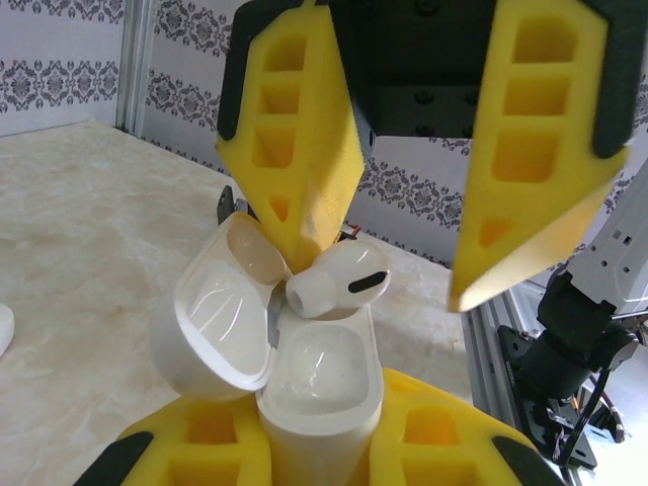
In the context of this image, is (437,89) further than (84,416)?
No

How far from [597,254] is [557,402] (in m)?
0.180

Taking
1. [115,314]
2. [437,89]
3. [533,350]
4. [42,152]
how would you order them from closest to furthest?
1. [437,89]
2. [115,314]
3. [533,350]
4. [42,152]

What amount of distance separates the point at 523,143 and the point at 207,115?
0.772 metres

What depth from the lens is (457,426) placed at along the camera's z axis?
0.065 meters

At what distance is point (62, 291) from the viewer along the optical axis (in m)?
0.366

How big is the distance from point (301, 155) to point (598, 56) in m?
0.060

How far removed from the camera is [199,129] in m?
0.782

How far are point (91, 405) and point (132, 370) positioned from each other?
0.132ft

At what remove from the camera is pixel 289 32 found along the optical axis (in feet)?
0.317

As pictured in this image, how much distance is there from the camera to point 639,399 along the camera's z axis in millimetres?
531

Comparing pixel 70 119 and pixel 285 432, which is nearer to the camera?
pixel 285 432

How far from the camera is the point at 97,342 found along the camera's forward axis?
0.331 m

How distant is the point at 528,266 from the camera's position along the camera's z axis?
0.081 m

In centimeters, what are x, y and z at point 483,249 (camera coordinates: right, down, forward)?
(3.1, 0.1, 7.4)

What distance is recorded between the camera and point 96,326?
0.345m

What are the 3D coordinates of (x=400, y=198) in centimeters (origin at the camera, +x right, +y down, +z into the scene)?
(15.5, -8.8, 74.2)

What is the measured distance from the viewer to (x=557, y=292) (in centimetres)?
42.0

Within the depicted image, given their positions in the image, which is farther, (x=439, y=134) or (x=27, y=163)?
(x=27, y=163)

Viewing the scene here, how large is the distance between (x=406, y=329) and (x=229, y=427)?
1.461 feet

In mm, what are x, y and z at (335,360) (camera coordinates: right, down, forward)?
(3, 21, 74)

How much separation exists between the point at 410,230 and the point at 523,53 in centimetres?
69.3

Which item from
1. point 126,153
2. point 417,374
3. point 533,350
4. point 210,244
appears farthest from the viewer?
point 126,153
